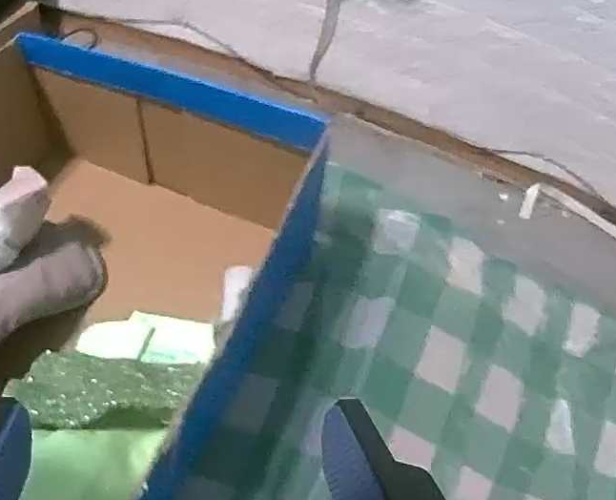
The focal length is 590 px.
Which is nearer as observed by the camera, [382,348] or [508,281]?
[382,348]

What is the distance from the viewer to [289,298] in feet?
1.218

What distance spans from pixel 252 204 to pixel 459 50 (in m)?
0.592

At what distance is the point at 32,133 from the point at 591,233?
2.869 ft

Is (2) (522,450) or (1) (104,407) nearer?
(1) (104,407)

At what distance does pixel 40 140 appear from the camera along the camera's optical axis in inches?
15.97

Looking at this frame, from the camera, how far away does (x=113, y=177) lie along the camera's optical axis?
1.360 ft

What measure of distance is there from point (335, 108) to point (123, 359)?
0.764 meters

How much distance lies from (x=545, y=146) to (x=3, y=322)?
2.797 feet

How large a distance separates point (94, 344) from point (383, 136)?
2.444ft

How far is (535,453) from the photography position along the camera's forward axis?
33.7cm

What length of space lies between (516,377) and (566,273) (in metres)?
0.598

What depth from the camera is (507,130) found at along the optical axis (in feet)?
2.985

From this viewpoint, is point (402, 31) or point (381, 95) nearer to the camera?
point (402, 31)

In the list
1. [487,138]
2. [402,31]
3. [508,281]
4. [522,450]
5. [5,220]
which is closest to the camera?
[5,220]

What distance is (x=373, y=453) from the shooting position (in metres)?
0.101

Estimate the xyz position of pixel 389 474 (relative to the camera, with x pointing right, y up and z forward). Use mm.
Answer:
(15, -38, 95)

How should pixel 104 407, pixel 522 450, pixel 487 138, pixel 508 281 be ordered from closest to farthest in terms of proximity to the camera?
pixel 104 407 → pixel 522 450 → pixel 508 281 → pixel 487 138

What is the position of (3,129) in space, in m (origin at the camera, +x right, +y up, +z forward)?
(-0.207, 0.086, 0.362)

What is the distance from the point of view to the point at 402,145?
3.222 feet

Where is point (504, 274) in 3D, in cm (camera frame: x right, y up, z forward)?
(13.4, -1.5, 38.2)

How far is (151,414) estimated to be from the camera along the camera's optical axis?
27.7cm

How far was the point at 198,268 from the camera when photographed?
1.241 feet
